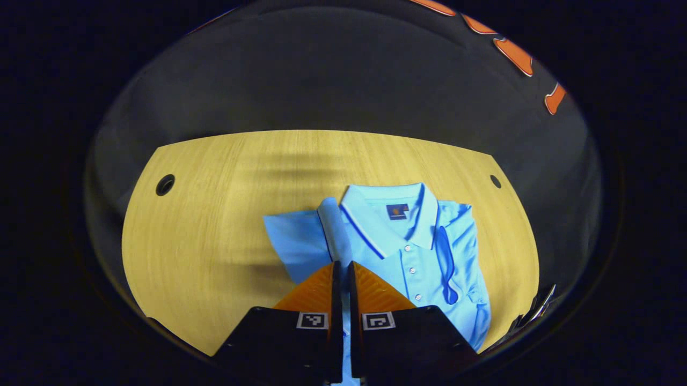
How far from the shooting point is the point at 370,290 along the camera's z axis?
100 mm

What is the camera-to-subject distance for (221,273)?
158mm

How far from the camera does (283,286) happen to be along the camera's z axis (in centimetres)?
17.0

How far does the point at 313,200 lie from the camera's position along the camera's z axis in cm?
25.0

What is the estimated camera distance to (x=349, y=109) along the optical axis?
0.297m

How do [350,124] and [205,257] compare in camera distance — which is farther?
[350,124]

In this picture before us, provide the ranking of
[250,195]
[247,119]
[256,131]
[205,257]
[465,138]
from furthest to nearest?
[465,138], [256,131], [247,119], [250,195], [205,257]

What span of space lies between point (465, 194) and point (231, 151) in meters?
0.510

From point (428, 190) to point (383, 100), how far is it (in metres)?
0.210

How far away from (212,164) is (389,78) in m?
0.369

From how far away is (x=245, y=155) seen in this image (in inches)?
11.04

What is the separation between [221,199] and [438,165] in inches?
17.50

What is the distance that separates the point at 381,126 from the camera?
0.354 metres

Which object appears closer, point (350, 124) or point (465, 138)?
point (350, 124)

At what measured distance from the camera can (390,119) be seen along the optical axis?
329 millimetres

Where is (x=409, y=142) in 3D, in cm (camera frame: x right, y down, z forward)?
(16.4, -14.9, 38.5)

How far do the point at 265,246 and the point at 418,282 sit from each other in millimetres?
212

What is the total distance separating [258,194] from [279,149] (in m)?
0.118

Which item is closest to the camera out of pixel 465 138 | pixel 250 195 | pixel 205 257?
pixel 205 257

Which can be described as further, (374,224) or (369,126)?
(369,126)

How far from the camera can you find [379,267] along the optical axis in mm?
198

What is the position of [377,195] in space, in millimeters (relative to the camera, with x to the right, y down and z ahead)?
(54, 0, 265)

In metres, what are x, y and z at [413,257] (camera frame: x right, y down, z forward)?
(0.099, 0.100, 0.214)
